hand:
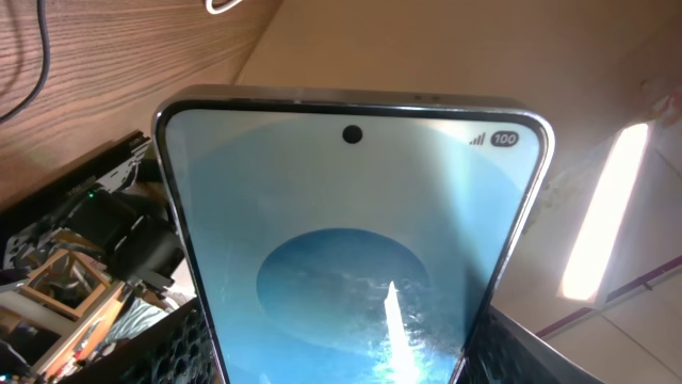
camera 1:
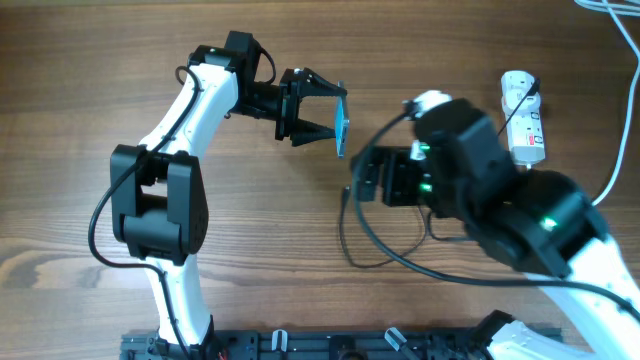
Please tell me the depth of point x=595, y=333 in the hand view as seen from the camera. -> 82.2 inches
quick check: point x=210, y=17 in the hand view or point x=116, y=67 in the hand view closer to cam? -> point x=116, y=67 in the hand view
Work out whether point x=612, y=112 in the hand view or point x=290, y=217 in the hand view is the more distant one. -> point x=612, y=112 in the hand view
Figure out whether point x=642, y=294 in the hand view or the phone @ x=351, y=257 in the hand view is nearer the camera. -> the phone @ x=351, y=257 in the hand view
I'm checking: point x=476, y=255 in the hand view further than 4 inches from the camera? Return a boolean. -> false
